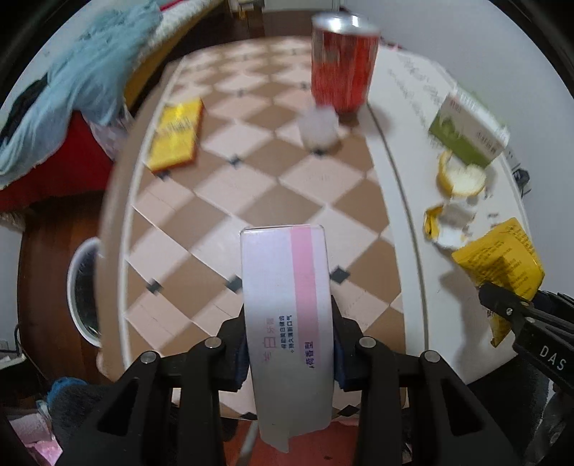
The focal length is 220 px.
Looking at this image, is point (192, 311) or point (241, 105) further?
point (241, 105)

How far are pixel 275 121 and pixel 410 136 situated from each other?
0.159 m

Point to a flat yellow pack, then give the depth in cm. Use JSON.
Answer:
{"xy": [178, 134], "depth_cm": 20.5}

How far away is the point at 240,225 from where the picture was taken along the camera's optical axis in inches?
7.31

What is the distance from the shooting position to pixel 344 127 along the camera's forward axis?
0.212 meters

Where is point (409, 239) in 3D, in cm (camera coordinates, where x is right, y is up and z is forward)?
(10.9, 0.4, 17.7)

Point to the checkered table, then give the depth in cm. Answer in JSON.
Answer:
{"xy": [222, 201], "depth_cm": 19.2}

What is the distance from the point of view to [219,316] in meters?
0.166

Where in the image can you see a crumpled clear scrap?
(319, 125)

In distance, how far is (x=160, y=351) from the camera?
6.22 inches

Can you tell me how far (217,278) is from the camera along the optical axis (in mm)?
174

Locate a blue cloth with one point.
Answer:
[83, 72]

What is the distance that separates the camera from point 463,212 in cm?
15.7

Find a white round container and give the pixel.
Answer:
[81,290]

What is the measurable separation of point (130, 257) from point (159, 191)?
0.076m

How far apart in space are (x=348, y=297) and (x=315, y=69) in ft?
0.706

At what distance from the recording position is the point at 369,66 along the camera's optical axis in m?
0.145

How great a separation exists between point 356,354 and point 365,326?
9.8 centimetres

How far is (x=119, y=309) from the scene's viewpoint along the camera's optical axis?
0.168 metres

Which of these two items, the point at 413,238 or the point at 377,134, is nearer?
the point at 413,238

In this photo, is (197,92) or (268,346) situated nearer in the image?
(268,346)

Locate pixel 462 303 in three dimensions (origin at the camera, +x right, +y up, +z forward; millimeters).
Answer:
(169, -58, 158)
